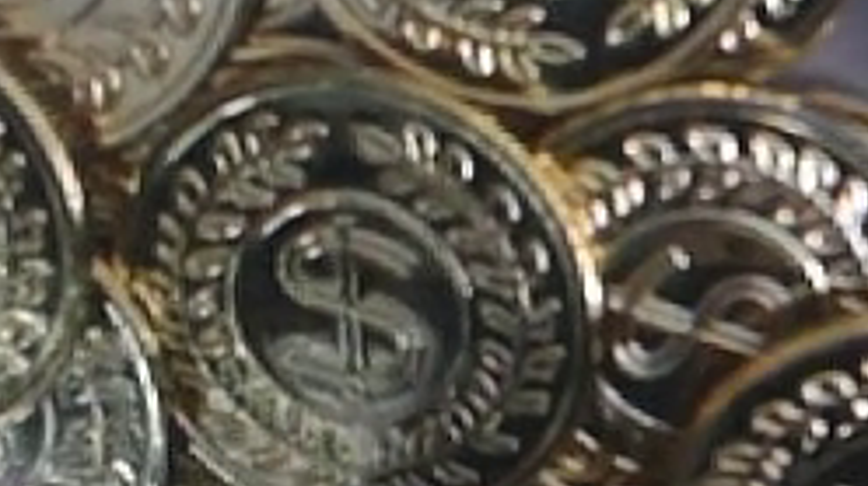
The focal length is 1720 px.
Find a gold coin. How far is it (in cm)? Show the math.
Position in the image: (365, 281)
Endpoints: (165, 368), (574, 223)
Size in pixels = √((574 - 165)² + (368 - 223)²) = 434 px
Real size ≈ 3.0 cm
Distance from the camera = focal length × real size / size in pixels = 1720 × 3.0 / 434 = 11.9 cm
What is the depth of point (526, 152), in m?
0.113
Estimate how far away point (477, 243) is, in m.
0.114
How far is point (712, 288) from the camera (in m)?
0.115
